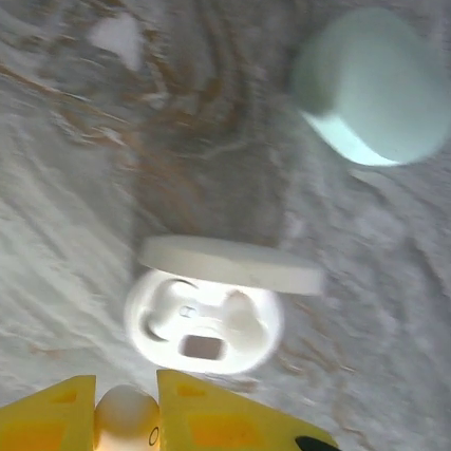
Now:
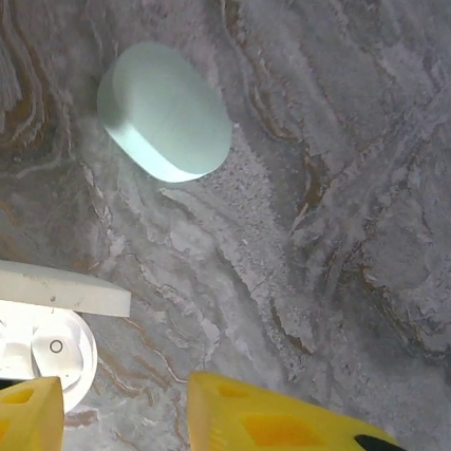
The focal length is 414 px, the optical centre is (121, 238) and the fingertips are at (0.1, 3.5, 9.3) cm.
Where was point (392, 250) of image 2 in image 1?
out of view
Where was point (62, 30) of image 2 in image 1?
out of view
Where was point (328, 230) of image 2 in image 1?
out of view
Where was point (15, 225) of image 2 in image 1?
[198, 204]
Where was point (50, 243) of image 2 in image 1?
[229, 222]
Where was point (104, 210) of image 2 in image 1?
[285, 192]
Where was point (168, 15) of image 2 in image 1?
out of view
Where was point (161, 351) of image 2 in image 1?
[329, 336]
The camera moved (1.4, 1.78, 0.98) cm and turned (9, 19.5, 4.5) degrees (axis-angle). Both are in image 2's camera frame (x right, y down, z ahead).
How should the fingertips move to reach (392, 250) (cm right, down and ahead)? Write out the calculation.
Match in image 1: out of view, so can't triangulate
Estimated depth ≈ 24.9 cm
Right of the camera ≈ 16.5 cm
Down from the camera ≈ 0.8 cm
Offset = (right, down, depth) - fingertips = (16.5, 0.8, 24.9) - (0.1, 3.5, 9.3) = (16.4, -2.7, 15.6) cm
If I closed now, would that point be between the fingertips? no
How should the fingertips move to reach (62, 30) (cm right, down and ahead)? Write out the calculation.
Match in image 1: out of view, so can't triangulate
Estimated depth ≈ 17.3 cm
Right of the camera = (x - centre x) · depth / focal length = (62 - 121) · 17.3 / 414 = -2.5 cm
Down from the camera = (y - centre y) · depth / focal length = (30 - 238) · 17.3 / 414 = -8.7 cm
Offset = (right, down, depth) - fingertips = (-2.5, -8.7, 17.3) - (0.1, 3.5, 9.3) = (-2.6, -12.2, 8.0) cm
If I closed now, would that point be between the fingertips? no
